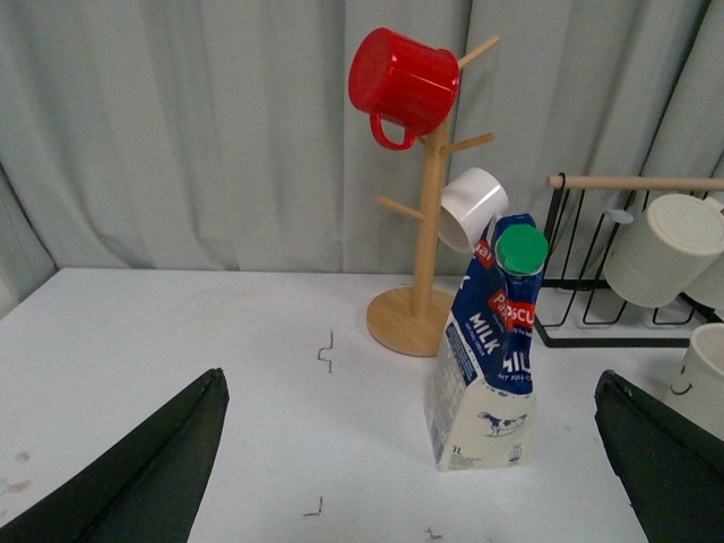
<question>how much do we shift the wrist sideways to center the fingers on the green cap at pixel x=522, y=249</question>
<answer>0.091 metres right</answer>
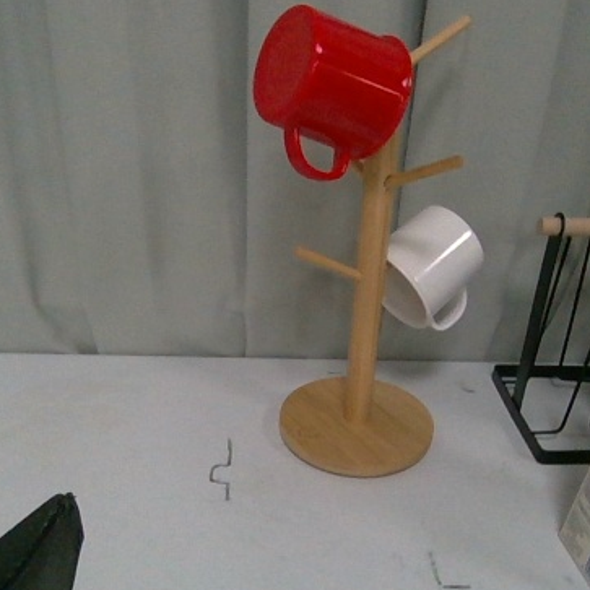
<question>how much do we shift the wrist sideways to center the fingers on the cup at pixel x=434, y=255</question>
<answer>0.108 metres right</answer>
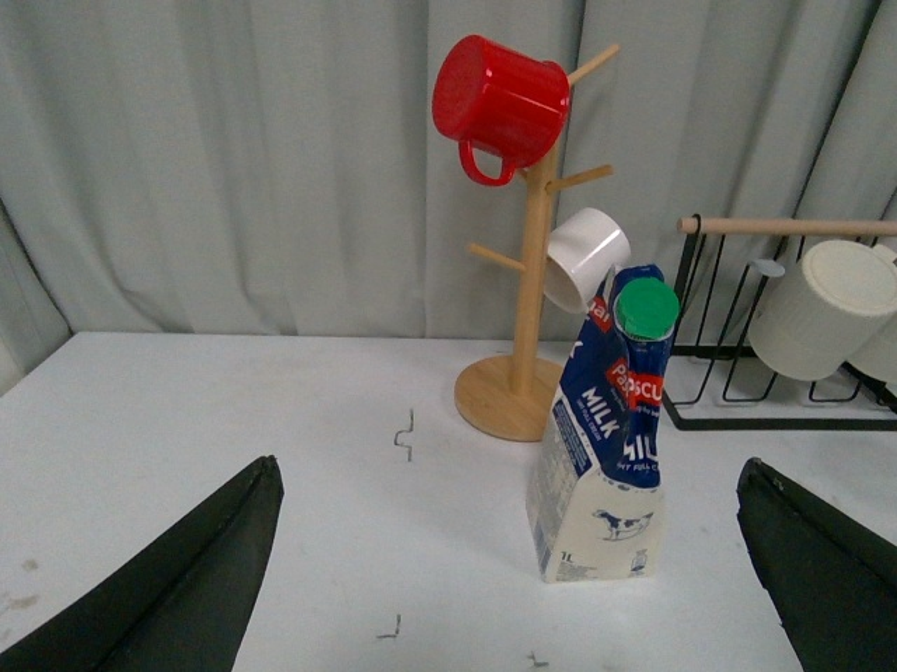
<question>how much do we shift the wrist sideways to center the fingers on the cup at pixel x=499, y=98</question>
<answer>0.024 metres right</answer>
